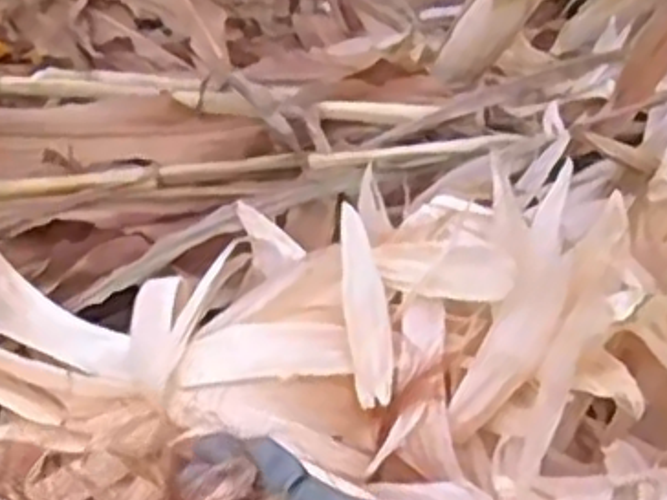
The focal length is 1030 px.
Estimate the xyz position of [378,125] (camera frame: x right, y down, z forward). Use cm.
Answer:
(5.1, -14.2, 116.7)

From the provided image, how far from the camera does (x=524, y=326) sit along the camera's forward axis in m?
0.764

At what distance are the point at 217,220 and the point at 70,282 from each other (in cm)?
15.5

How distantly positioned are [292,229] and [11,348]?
28.8cm

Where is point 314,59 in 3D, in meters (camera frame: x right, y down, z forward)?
(-0.026, -0.263, 1.409)

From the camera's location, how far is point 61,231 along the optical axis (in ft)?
3.511

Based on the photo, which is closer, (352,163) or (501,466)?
(501,466)

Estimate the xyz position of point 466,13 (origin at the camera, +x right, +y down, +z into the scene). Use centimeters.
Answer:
(15.8, -28.2, 122.5)

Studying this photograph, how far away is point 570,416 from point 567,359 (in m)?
0.160

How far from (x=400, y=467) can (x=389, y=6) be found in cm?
101.1

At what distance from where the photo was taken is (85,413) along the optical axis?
84.3cm

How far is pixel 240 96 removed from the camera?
1.153 m

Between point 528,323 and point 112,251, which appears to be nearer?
point 528,323

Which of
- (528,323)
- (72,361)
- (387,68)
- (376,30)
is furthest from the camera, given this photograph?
(376,30)

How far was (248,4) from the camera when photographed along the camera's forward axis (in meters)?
1.807

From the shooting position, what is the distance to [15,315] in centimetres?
92.5

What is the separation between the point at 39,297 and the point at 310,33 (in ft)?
2.594

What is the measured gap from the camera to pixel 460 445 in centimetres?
80.4

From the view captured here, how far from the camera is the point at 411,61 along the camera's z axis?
1386 millimetres

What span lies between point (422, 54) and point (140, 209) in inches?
20.71

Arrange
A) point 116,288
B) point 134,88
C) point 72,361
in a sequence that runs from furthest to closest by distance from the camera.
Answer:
point 134,88 → point 116,288 → point 72,361

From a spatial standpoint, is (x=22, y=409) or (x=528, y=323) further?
(x=22, y=409)

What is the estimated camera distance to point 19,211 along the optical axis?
3.488ft
